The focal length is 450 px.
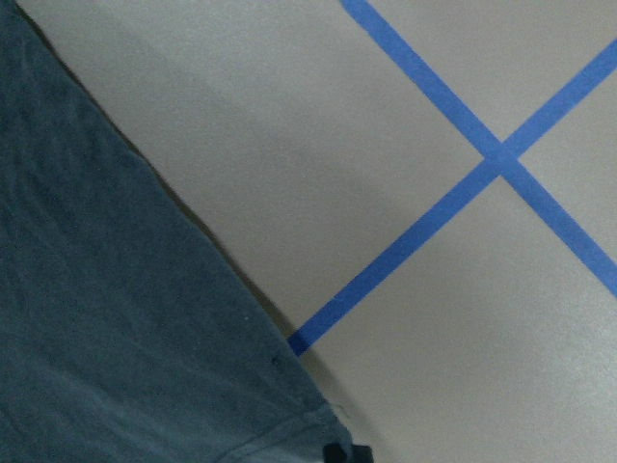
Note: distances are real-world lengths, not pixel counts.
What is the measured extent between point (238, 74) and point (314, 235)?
8.6 cm

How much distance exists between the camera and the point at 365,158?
21.0 cm

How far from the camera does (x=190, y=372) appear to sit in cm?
20.6

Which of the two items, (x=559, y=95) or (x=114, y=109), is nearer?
(x=559, y=95)

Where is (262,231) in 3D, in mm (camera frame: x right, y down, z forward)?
(-23, 0, 216)

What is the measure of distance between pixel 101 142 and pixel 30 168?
1.46 inches

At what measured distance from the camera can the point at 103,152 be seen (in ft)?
0.715

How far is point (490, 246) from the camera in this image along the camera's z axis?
206 mm

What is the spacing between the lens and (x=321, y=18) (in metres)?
0.210

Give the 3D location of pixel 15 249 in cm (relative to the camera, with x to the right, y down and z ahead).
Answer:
(-14.5, 1.0, 21.9)

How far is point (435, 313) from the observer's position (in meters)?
0.209

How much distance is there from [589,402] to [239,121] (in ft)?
0.687

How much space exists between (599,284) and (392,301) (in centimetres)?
9.3

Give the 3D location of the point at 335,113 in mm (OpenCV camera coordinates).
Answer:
(12, -55, 211)

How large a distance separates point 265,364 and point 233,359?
1.5cm

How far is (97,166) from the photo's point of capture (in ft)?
0.713

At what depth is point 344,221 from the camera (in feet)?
0.695

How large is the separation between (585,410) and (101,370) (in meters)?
0.227

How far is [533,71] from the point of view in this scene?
0.662ft
